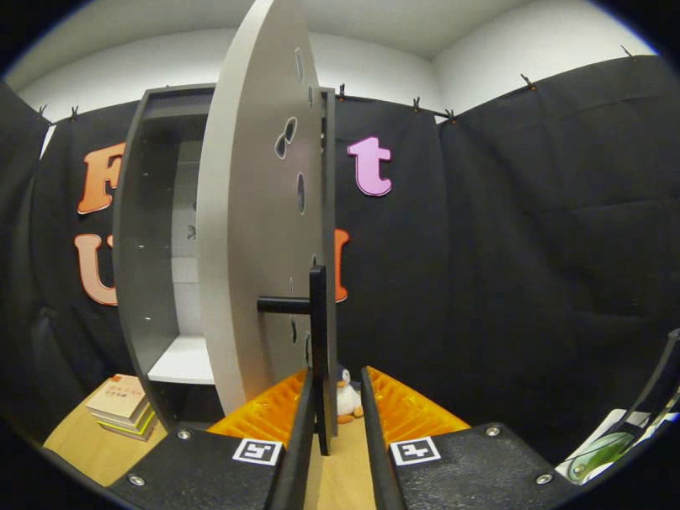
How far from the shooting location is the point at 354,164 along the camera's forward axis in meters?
1.097

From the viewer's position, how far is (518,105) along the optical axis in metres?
0.775

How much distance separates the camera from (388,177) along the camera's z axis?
1.138m

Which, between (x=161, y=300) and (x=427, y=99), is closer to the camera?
(x=161, y=300)

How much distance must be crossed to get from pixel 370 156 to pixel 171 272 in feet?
3.026

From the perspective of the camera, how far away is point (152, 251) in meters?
0.498

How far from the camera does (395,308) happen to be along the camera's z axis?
1127 millimetres

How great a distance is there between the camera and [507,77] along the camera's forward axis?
1031mm

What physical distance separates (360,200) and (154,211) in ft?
2.592

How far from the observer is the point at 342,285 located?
1.078 meters

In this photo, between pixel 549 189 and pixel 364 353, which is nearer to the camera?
pixel 549 189

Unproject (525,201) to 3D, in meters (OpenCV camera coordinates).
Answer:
(0.682, -0.227, 0.834)

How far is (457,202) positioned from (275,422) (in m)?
1.278

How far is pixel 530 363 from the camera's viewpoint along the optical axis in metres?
0.754

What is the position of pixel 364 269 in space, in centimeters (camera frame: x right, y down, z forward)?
(10.0, 6.8, 110.1)

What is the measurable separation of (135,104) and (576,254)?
5.908ft

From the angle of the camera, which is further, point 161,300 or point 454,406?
point 454,406

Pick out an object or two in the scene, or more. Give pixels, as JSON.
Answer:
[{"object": "small penguin toy", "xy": [347, 397]}, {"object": "table", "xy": [82, 447]}, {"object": "black bar handle", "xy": [320, 354]}, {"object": "shoe cabinet door", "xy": [252, 227]}]
